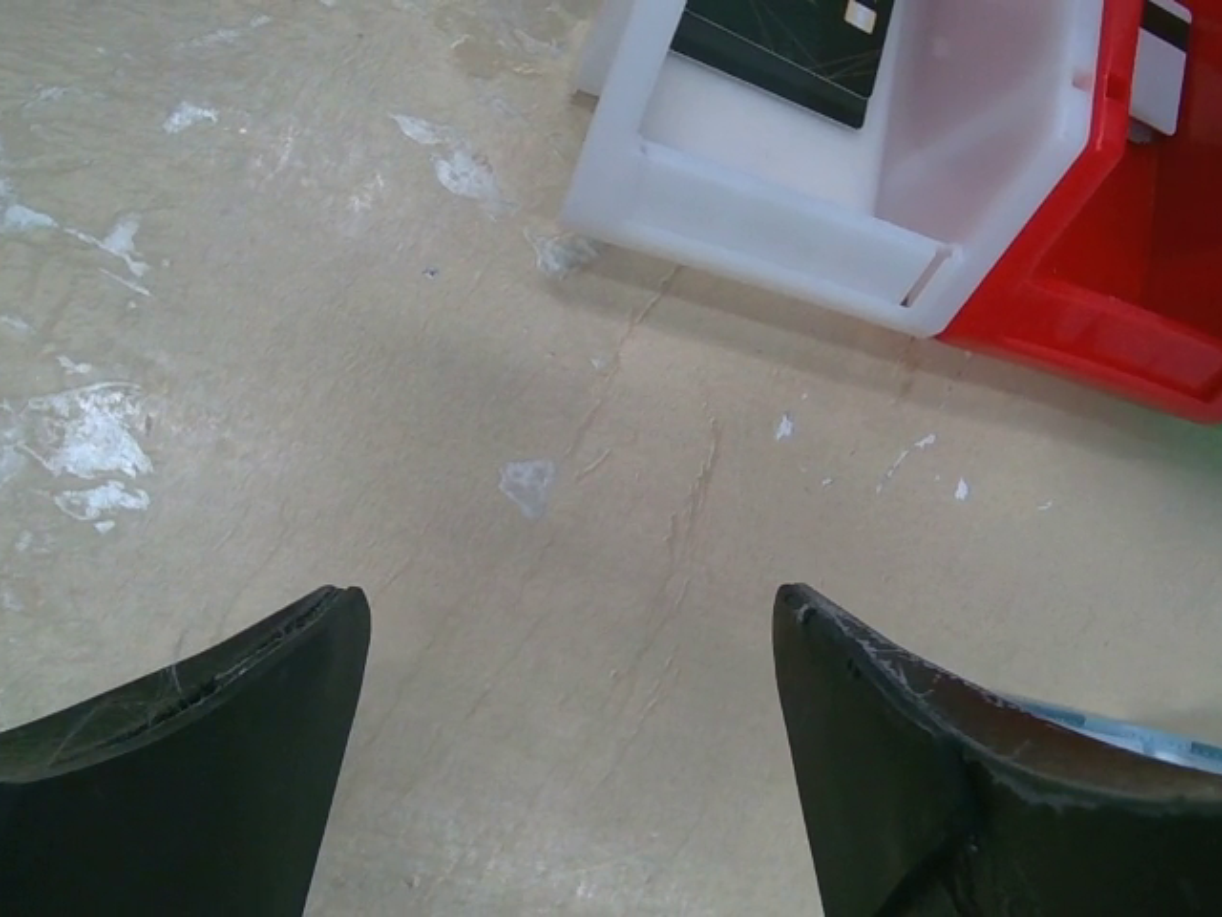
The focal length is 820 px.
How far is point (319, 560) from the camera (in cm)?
21.8
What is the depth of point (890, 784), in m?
0.089
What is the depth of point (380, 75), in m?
0.231
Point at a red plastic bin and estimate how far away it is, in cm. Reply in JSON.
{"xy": [1207, 247], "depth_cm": 28.9}
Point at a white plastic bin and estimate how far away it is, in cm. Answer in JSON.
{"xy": [863, 220], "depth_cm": 22.2}
